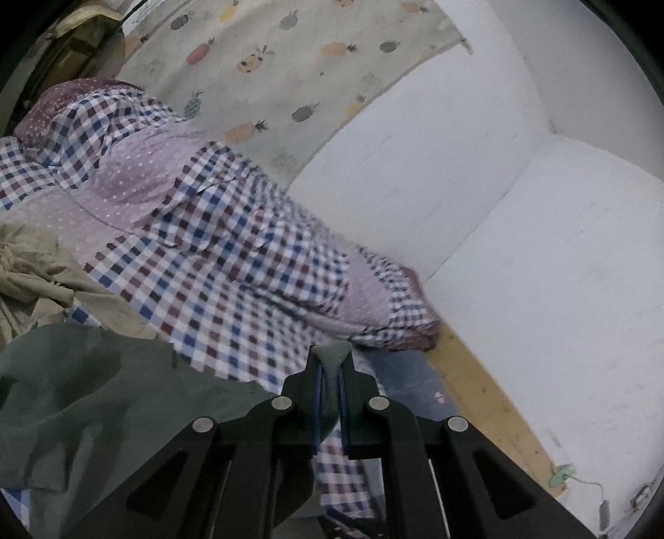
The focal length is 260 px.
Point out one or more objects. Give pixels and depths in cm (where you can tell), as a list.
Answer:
- dark green garment [82, 394]
- white wall [540, 248]: 110.5 cm

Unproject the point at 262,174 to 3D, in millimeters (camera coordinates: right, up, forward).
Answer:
(-246, 429, 878)

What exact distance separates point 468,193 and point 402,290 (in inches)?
34.12

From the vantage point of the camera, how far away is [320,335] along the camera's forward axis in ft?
3.005

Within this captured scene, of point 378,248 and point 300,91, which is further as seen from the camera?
point 378,248

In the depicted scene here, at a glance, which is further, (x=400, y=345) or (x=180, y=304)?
(x=400, y=345)

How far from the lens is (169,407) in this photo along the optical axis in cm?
28.9

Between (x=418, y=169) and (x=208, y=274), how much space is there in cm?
116.4

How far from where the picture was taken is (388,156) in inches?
44.61

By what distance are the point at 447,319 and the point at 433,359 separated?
273 mm

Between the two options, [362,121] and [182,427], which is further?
[362,121]

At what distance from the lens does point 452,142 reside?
1153mm

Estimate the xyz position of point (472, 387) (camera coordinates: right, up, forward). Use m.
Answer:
(0.696, -0.480, 1.013)

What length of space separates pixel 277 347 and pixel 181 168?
53.0 cm

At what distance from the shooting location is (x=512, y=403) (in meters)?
0.835

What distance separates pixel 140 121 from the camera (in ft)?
1.565

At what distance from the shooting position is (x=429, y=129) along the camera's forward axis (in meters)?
1.092

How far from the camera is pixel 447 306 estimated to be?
1423mm
